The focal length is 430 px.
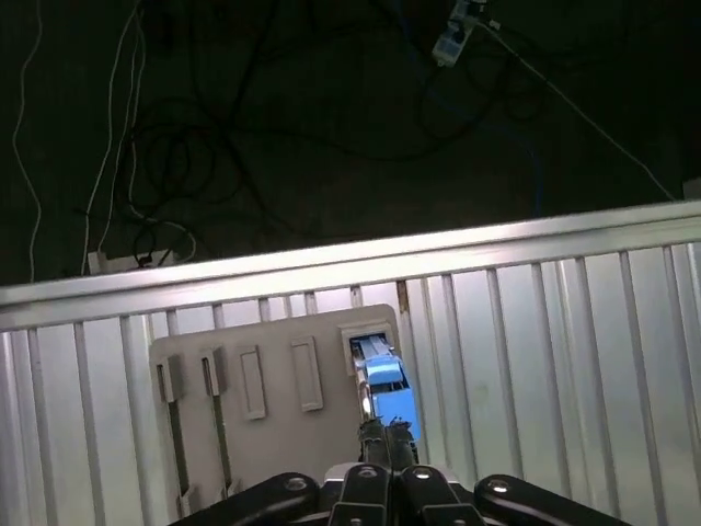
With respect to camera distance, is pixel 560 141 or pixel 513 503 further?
pixel 560 141

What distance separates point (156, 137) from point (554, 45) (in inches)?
46.24

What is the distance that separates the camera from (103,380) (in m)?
0.365

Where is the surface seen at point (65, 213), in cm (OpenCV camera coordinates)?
(-80.3, -15.5, 120.7)

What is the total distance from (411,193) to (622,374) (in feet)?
2.955

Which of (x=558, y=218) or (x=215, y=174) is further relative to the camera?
(x=215, y=174)

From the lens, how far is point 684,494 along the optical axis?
0.374 metres

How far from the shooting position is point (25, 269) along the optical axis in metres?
1.197

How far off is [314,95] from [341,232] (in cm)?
39.2

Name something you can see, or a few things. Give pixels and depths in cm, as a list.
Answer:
- grey slotted holder (285, 438): 35.8 cm
- disk (386, 378): 21.1 cm

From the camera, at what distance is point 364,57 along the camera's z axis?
1216 millimetres

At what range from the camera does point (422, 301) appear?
0.375 meters

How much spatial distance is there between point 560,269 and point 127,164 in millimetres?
1198

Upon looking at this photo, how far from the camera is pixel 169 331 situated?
36.9 centimetres

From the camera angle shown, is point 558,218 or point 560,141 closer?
point 558,218

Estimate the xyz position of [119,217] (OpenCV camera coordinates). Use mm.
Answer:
(-645, -142, 1205)

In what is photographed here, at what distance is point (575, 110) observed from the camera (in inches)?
49.00

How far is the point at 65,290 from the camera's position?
367 millimetres
